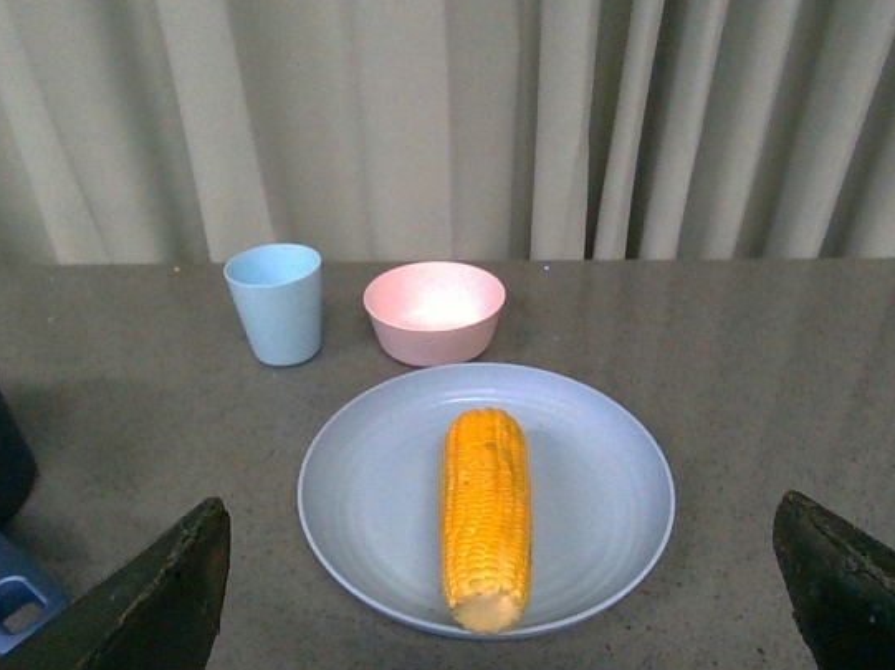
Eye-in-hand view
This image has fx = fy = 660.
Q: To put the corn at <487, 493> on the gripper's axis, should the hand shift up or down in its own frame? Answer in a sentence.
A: For pointing at the corn at <487, 493>, the required vertical shift in the gripper frame is down.
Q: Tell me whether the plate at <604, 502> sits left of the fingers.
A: No
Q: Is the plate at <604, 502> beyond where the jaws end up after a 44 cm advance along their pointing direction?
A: No
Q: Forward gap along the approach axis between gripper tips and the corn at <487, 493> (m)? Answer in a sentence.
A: In the gripper's forward direction, the gap from the tips to the corn at <487, 493> measures 0.189 m.
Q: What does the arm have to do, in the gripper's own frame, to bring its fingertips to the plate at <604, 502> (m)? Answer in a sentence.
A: Using the gripper's own axes, the move from the fingertips to the plate at <604, 502> is 0.090 m to the right, 0.208 m down and 0.235 m forward.
